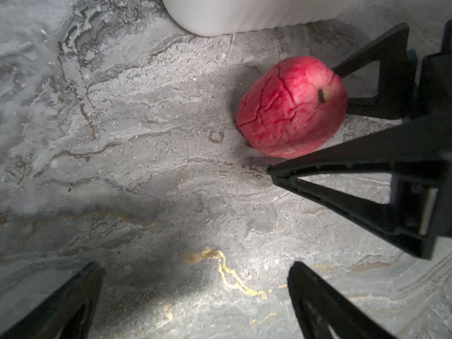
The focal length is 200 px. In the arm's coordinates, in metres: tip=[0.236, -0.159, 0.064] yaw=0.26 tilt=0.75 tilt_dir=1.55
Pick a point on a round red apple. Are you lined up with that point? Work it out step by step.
Round red apple: pixel (293, 107)
Where the gripper would land if it went straight down: (179, 255)
Offset right in the picture ≈ 0.062 m
Offset up in the picture ≈ 0.091 m
Picture right, in the arm's axes = (cos(yaw), sin(yaw)) = (cos(0.26), sin(0.26)) = (0.966, 0.257)
Picture up, in the arm's axes = (-sin(yaw), cos(yaw)) = (-0.257, 0.966)
Move = offset right * picture right + offset up * picture up = 0.062 * (0.966, 0.257) + 0.091 * (-0.257, 0.966) = (0.037, 0.104) m
Target = tip + move = (0.236, -0.159) + (0.037, 0.104) = (0.273, -0.055) m
Distance to move = sqrt(0.037^2 + 0.104^2) = 0.110 m
Lined up (within 0.02 m)? 0.110 >= 0.02, so no
